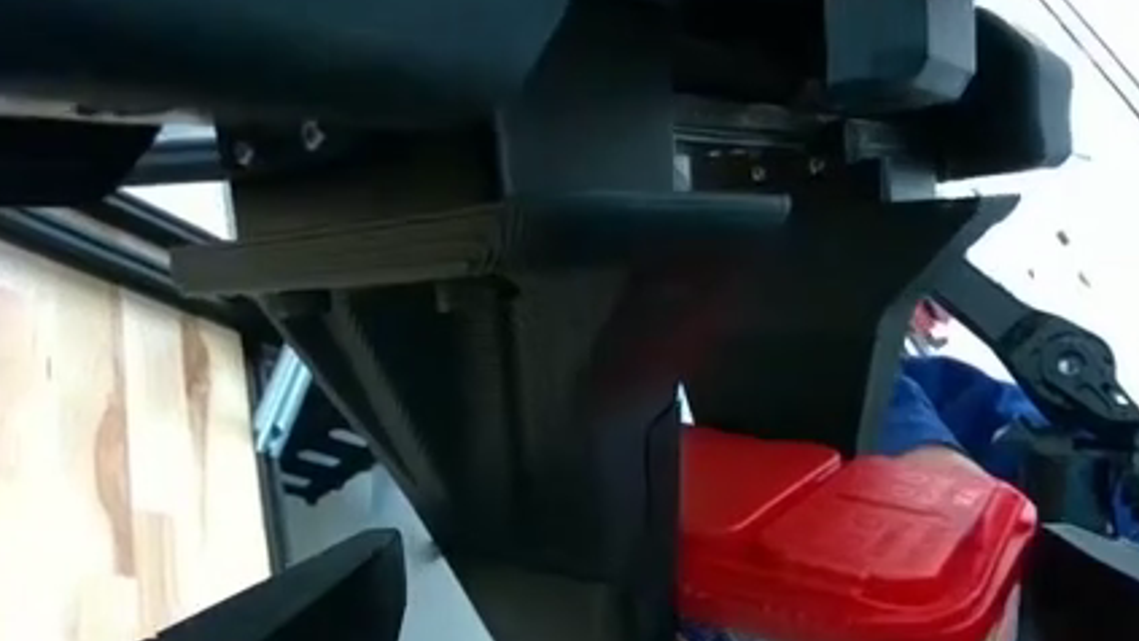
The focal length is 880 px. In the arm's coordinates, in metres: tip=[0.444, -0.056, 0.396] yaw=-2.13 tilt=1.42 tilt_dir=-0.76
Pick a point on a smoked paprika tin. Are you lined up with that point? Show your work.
Smoked paprika tin: pixel (849, 564)
Spot straight below the gripper: (718, 561)
Gap right in the picture ≈ -0.002 m
Gap up in the picture ≈ -0.012 m
Picture right, in the arm's axes = (cos(yaw), sin(yaw)) = (cos(-2.13), sin(-2.13)) = (-0.531, -0.848)
Picture up, in the arm's axes = (-sin(yaw), cos(yaw)) = (0.848, -0.531)
Move = gap right · picture right + gap up · picture up = -0.002 · (-0.531, -0.848) + (-0.012) · (0.848, -0.531) = (-0.009, 0.008) m
New position = tip + move = (0.444, -0.056) + (-0.009, 0.008) = (0.435, -0.048) m
Distance to move = √((-0.009)² + 0.008²) = 0.012 m
Lined up (within 0.02 m)? 0.012 < 0.02, so yes
